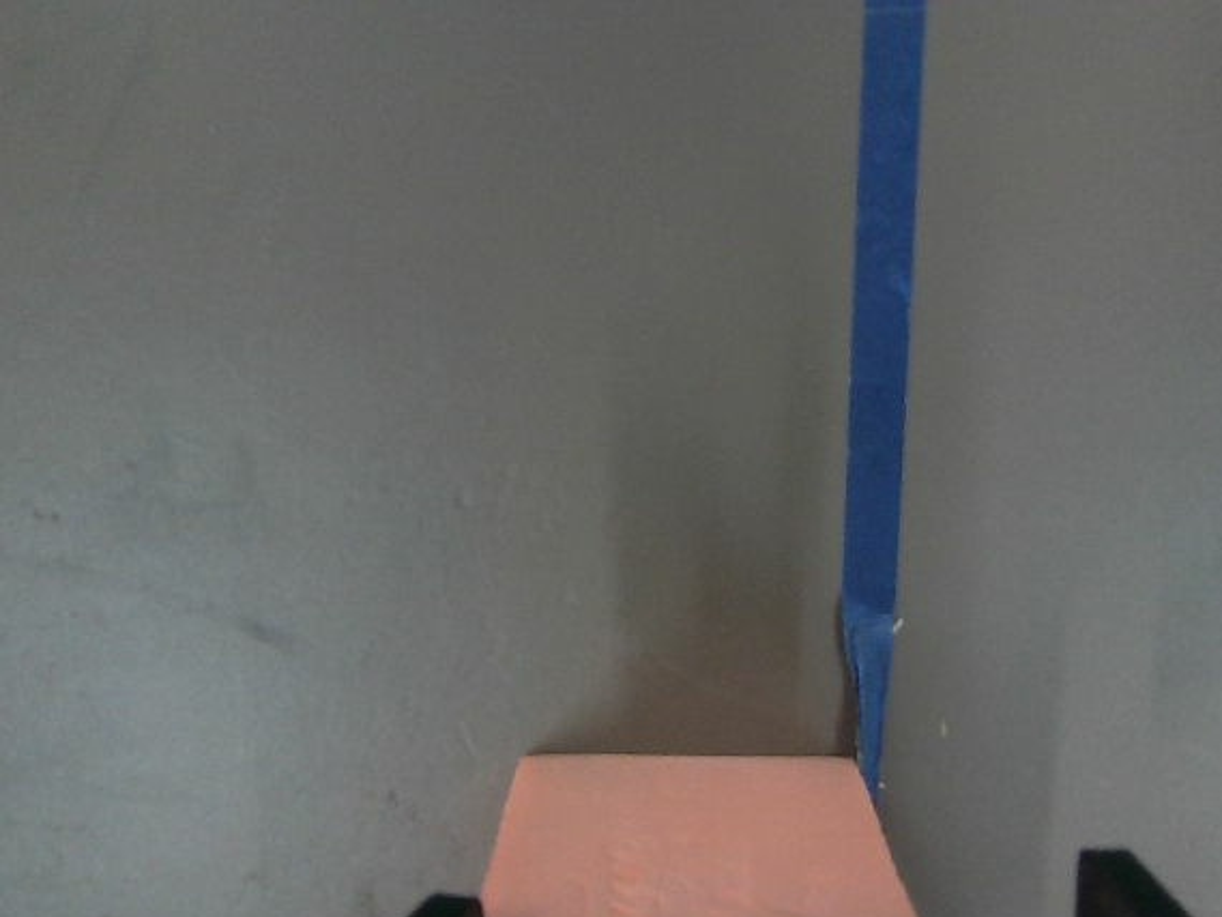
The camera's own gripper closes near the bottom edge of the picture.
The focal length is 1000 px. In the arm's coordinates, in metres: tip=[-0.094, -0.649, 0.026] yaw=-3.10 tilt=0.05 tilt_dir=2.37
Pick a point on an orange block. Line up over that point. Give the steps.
Orange block: at (709, 890)
Spot straight below the gripper: (765, 878)
Gap right in the image: about -0.011 m
Gap up in the image: about 0.009 m
Image right, in the arm's axes = (cos(yaw), sin(yaw)) = (cos(-3.10), sin(-3.10)) = (-0.999, -0.042)
Image up, in the arm's axes = (-sin(yaw), cos(yaw)) = (0.042, -0.999)
Move = gap right * image right + gap up * image up = -0.011 * (-0.999, -0.042) + 0.009 * (0.042, -0.999) = (0.011, -0.009) m
New position = tip + move = (-0.094, -0.649) + (0.011, -0.009) = (-0.083, -0.658) m
Length of the move = sqrt(0.011^2 + (-0.009)^2) = 0.014 m
Lined up already (within 0.02 m)? 0.014 < 0.02, so yes
